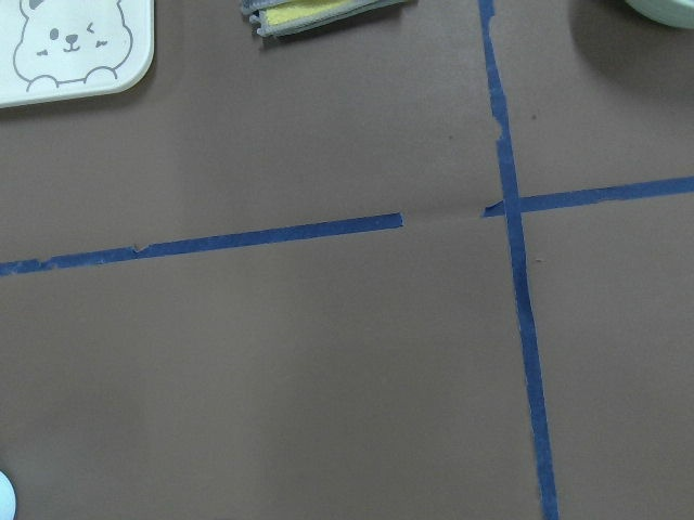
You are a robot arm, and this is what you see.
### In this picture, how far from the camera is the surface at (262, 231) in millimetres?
I'd say 354 millimeters.

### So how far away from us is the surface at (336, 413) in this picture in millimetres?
I'd estimate 336 millimeters.

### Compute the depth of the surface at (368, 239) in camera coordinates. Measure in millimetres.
342 millimeters from the camera.

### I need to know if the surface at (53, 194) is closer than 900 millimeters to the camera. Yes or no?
Yes

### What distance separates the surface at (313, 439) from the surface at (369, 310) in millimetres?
My estimate is 94 millimeters.

